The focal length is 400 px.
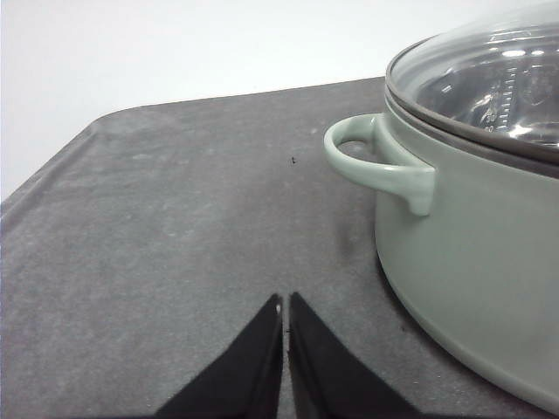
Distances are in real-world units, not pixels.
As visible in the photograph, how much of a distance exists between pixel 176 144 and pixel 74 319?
325 mm

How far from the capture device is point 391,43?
2.255 feet

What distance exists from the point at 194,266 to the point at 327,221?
125 mm

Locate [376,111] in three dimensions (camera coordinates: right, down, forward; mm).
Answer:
(124, -142, 579)

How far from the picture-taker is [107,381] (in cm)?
25.2

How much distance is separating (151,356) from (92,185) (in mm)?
306

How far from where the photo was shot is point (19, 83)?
2.404ft

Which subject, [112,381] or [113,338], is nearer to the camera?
[112,381]

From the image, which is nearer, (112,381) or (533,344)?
(533,344)

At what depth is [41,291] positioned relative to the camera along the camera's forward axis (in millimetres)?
334

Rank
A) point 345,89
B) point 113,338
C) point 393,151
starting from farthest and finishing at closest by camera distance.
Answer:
point 345,89 → point 113,338 → point 393,151

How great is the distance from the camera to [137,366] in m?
0.258

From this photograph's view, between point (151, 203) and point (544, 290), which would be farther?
point (151, 203)

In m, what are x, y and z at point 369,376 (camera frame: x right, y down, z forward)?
(0.016, 0.034, 0.081)

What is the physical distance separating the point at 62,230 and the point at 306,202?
0.253 meters

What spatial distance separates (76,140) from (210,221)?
0.399 metres

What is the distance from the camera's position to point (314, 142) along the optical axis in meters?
0.517

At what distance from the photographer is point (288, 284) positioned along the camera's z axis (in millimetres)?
301

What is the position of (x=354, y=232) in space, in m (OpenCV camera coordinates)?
(0.055, 0.021, 0.344)

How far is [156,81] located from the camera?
72.8 centimetres

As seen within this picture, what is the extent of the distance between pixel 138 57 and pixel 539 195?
2.369 feet

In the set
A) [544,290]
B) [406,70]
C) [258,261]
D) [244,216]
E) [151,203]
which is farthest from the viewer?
[151,203]

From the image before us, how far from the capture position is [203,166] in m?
0.500
